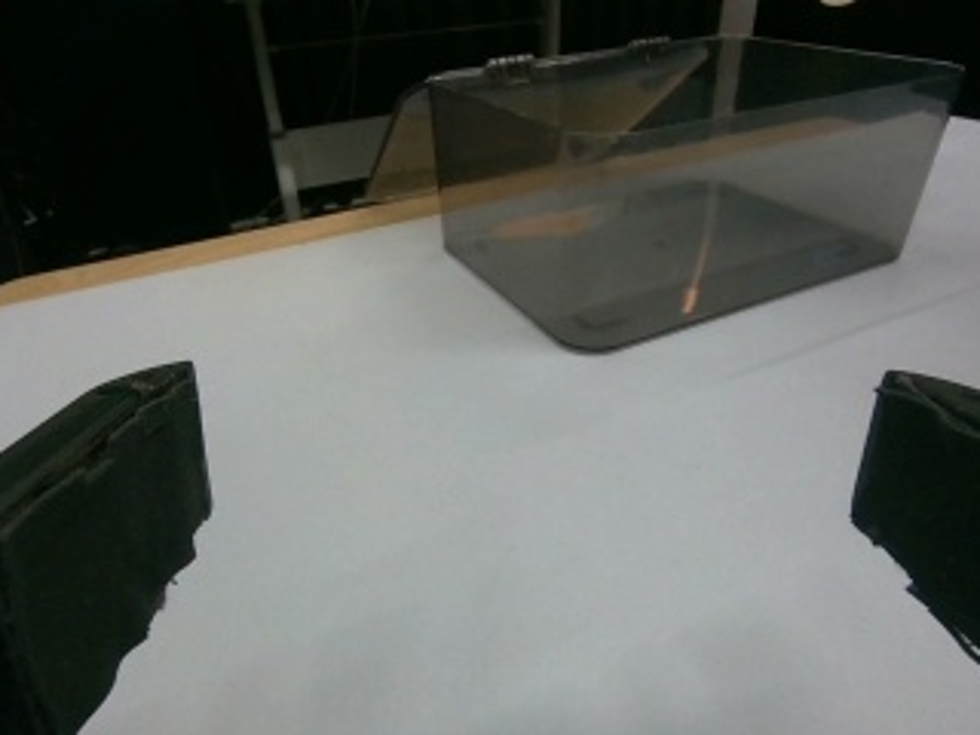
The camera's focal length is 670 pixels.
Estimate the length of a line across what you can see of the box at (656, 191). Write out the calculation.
True span ≈ 25.7 cm
Edge pixels: (441, 219), (933, 155)
Span in pixels = √((933 − 441)² + (219 − 155)²) = 496 px
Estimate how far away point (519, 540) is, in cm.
21.5
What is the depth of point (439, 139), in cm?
36.8
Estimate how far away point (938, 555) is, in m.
0.080
